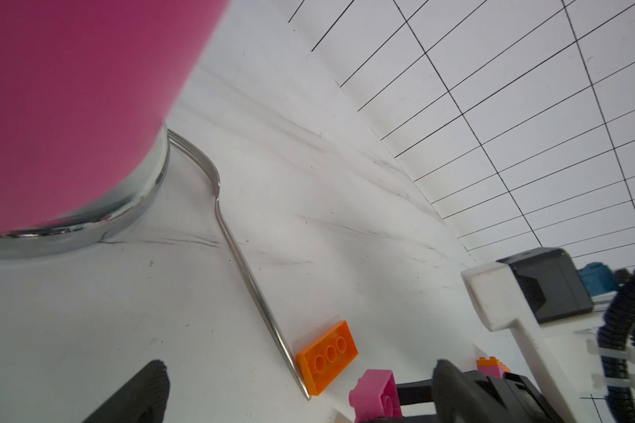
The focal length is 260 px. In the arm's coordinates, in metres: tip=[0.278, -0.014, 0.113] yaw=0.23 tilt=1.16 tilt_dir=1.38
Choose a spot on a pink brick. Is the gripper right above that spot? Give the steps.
Pink brick: at (374, 393)
Where the gripper would land: (188, 376)
Error right in the picture ≈ 0.088 m
Error up in the picture ≈ -0.008 m
Picture right, in the arm's axes = (cos(yaw), sin(yaw)) = (cos(0.23), sin(0.23)) = (0.974, 0.228)
Picture up, in the arm's axes = (-sin(yaw), cos(yaw)) = (-0.228, 0.974)
Move = error right × picture right + error up × picture up = 0.088 × (0.974, 0.228) + (-0.008) × (-0.228, 0.974) = (0.088, 0.012) m
Goal = tip + move = (0.278, -0.014) + (0.088, 0.012) = (0.366, -0.002) m
Distance to move = √(0.088² + 0.012²) = 0.089 m
Lined up (within 0.02 m)? 0.089 ≥ 0.02, so no
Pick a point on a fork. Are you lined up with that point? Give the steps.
Fork: at (235, 249)
Where the gripper would land: (188, 376)
Error right in the picture ≈ 0.018 m
Error up in the picture ≈ 0.083 m
Picture right, in the arm's axes = (cos(yaw), sin(yaw)) = (cos(0.23), sin(0.23)) = (0.974, 0.228)
Picture up, in the arm's axes = (-sin(yaw), cos(yaw)) = (-0.228, 0.974)
Move = error right × picture right + error up × picture up = 0.018 × (0.974, 0.228) + 0.083 × (-0.228, 0.974) = (-0.001, 0.085) m
Goal = tip + move = (0.278, -0.014) + (-0.001, 0.085) = (0.277, 0.071) m
Distance to move = √((-0.001)² + 0.085²) = 0.085 m
Lined up (within 0.02 m)? 0.085 ≥ 0.02, so no
